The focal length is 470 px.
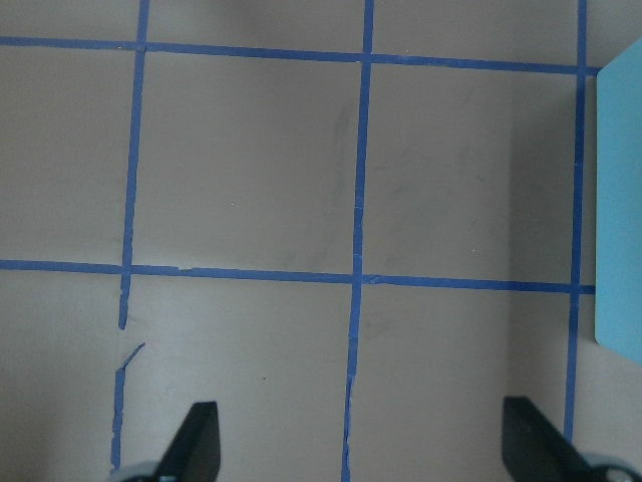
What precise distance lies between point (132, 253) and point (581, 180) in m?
0.493

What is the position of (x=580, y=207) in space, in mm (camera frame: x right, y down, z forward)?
(281, -37, 510)

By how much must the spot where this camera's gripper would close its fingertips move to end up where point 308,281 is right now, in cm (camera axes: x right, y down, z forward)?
(-2.8, -1.4, 34.3)

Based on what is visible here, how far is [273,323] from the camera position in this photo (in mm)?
501

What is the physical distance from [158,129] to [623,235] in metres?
0.487

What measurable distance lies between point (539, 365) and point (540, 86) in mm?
304

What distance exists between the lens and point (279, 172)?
504mm

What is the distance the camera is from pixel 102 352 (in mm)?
497

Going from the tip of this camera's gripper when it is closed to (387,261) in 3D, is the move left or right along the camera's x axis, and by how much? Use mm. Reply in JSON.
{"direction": "right", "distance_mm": 58}

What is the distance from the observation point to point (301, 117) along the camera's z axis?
0.505 metres

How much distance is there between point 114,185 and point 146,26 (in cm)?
17.5

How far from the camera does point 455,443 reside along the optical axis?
503 mm

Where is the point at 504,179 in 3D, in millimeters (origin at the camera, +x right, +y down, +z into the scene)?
(197, -67, 509)

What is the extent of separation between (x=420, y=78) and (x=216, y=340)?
0.360 meters

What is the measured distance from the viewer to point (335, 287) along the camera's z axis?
19.81 inches

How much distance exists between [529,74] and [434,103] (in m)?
0.110

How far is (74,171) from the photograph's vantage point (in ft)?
1.639

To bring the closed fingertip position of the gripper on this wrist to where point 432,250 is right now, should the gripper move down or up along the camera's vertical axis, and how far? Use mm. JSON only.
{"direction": "up", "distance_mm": 47}

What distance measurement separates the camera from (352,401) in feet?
1.645

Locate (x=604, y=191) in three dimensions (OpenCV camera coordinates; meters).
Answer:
(0.298, -0.053, 0.493)

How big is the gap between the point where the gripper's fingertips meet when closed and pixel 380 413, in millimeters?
368

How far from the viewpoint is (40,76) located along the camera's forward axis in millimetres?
500
